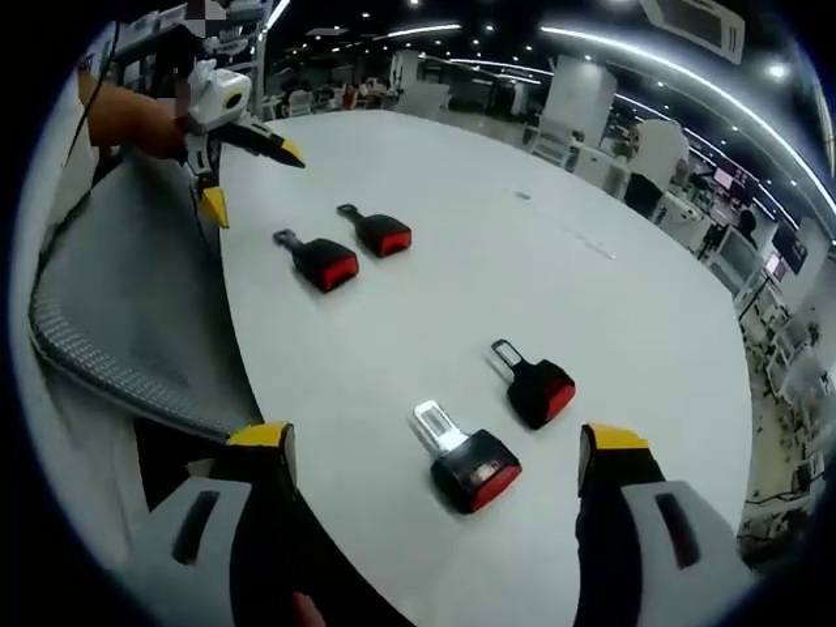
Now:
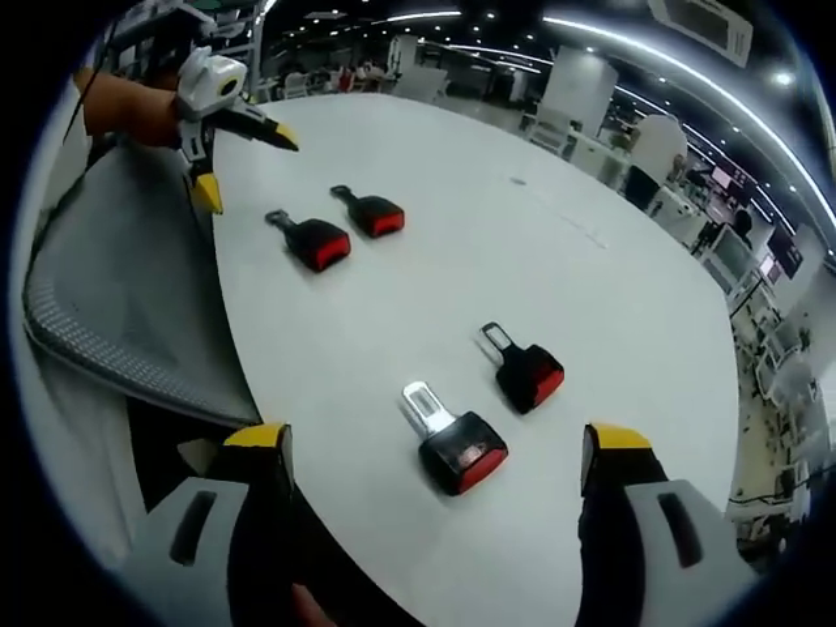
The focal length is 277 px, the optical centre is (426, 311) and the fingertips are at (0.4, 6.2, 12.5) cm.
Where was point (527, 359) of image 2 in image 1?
[537, 375]
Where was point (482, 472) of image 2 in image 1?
[495, 489]
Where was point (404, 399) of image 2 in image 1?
[415, 418]
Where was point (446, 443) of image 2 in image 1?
[459, 462]
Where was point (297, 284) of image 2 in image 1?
[305, 304]
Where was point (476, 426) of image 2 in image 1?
[488, 444]
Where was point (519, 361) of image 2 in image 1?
[529, 376]
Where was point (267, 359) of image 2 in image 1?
[276, 379]
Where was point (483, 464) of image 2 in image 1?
[497, 481]
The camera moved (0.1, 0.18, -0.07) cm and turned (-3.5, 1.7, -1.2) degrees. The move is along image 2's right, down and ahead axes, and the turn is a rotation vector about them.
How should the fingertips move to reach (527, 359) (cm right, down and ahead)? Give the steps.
Match in image 1: (537, 375)
Lens distortion: small
Without the rotation = (537, 375) rotated by (3.5, -1.7, 1.2) degrees = (525, 359)
Shift in x = 525 − 527 = -2 px, too small to triangulate
Depth by eye ≈ 22.1 cm
Right of the camera ≈ 8.5 cm
Down from the camera ≈ 4.1 cm
Offset = (right, down, depth) − fingertips = (8.5, 4.1, 22.1) − (0.4, 6.2, 12.5) = (8.1, -2.1, 9.6) cm
Between the fingers? no
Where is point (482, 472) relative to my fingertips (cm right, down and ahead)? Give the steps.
Match in image 1: (495, 489)
Lens distortion: too large to triangulate
Depth by eye ≈ 16.4 cm
Right of the camera ≈ 3.8 cm
Down from the camera ≈ 11.0 cm
Offset = (right, down, depth) − fingertips = (3.8, 11.0, 16.4) − (0.4, 6.2, 12.5) = (3.4, 4.8, 3.9) cm
Between the fingers? no
